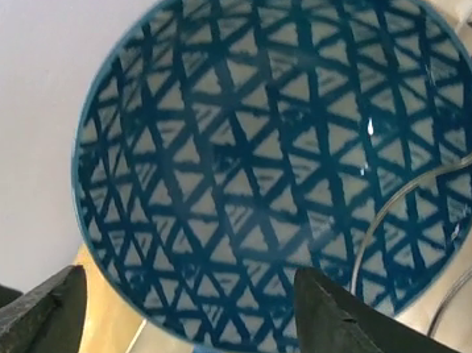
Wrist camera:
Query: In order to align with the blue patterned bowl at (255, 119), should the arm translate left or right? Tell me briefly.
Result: Hmm, right.
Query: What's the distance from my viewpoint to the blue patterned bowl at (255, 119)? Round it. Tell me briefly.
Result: I'd say 7 inches.
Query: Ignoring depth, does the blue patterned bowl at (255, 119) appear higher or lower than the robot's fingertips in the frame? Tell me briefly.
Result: In the frame, the blue patterned bowl at (255, 119) appears higher than the robot's fingertips.
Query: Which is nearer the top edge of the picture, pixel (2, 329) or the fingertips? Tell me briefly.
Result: The fingertips are nearer the top of the picture than pixel (2, 329).
